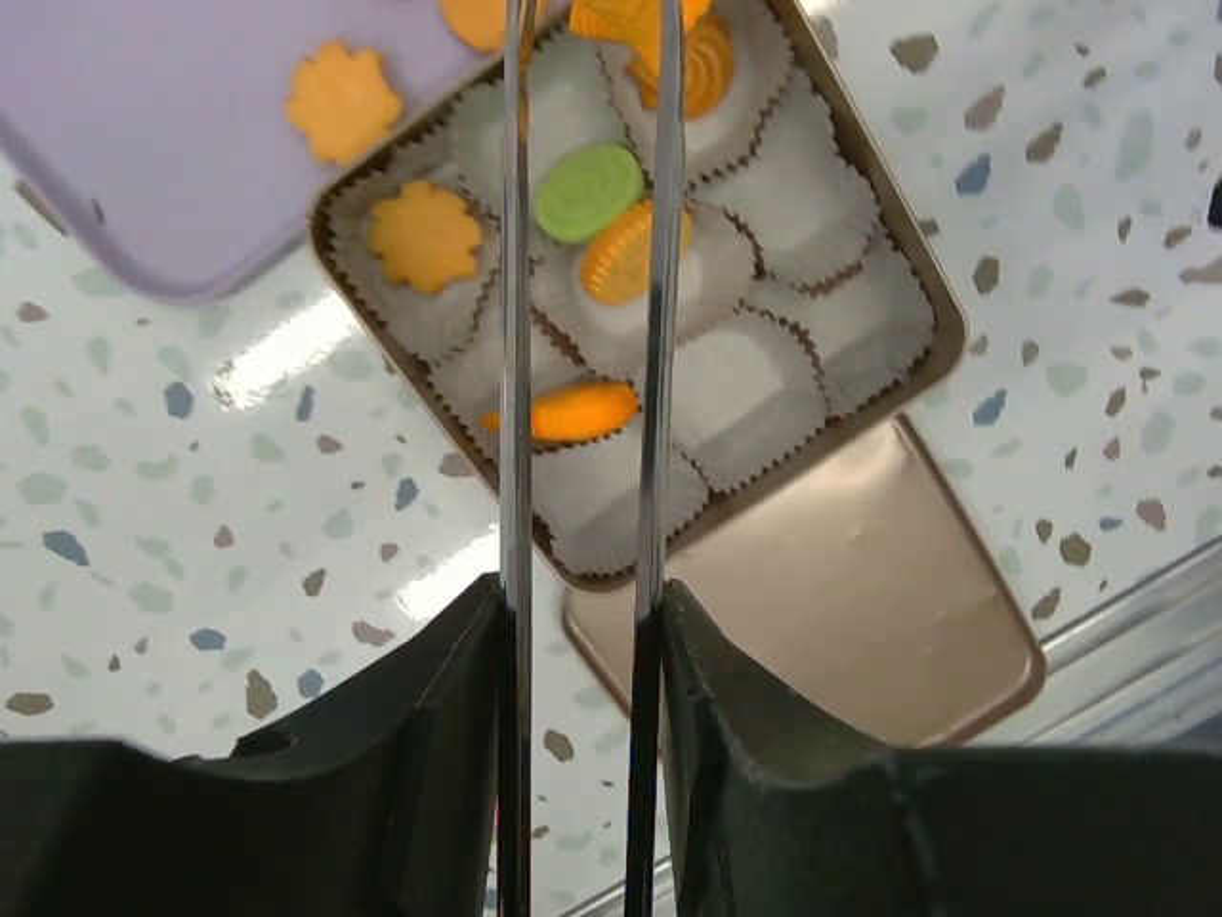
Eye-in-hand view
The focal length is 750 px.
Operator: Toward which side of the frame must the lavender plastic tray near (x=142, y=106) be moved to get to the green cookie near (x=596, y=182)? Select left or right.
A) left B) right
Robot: B
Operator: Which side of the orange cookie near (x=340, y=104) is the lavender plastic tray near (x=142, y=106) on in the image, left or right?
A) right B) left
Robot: B
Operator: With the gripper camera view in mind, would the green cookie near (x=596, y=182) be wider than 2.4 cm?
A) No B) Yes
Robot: B
